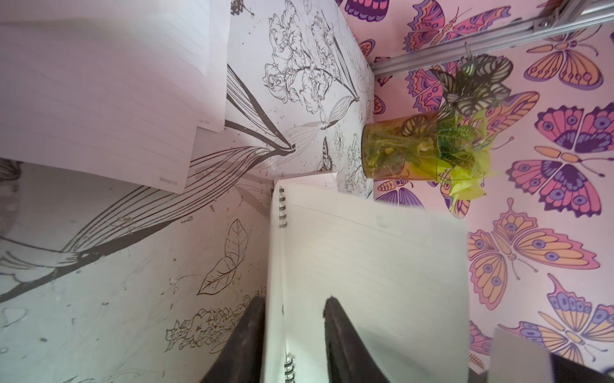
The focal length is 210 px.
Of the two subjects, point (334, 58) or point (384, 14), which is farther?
point (384, 14)

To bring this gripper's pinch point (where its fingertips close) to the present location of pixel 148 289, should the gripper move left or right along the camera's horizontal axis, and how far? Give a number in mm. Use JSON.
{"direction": "left", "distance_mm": 99}

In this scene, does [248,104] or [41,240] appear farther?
[248,104]

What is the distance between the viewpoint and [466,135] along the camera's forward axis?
1.361 ft

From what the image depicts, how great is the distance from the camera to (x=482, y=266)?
0.562 metres

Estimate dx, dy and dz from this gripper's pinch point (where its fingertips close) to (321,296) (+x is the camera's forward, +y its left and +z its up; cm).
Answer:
(1.0, -1.2, 0.0)

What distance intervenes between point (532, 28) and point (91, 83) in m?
0.804

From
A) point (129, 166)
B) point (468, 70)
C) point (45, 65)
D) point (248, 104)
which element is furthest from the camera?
point (468, 70)

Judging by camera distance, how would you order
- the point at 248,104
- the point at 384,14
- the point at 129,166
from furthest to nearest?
the point at 384,14 → the point at 248,104 → the point at 129,166

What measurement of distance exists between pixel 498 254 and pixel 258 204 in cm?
65.2

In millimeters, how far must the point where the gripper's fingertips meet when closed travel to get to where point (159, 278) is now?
109

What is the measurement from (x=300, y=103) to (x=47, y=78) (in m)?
0.240

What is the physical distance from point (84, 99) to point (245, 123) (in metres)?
0.118

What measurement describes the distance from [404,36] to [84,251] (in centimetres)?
70.5

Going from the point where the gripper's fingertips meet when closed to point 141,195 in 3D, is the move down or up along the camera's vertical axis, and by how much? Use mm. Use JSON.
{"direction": "up", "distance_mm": 46}

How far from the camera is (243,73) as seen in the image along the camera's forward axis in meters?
0.211

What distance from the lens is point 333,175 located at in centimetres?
37.8

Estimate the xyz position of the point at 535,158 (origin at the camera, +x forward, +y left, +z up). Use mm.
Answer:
(507, -562, 66)

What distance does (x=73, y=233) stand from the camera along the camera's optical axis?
11.3cm

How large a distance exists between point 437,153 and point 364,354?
1.650 ft

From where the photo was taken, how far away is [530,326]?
1.693 ft

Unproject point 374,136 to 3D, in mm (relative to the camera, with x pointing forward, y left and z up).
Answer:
(541, -194, 122)

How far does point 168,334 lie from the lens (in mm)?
153

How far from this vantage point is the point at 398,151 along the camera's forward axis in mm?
522

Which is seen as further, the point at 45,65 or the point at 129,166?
the point at 129,166

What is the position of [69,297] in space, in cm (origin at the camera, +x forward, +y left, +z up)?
(11.2, 11.8, -5.4)

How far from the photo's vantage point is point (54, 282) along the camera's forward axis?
107 mm
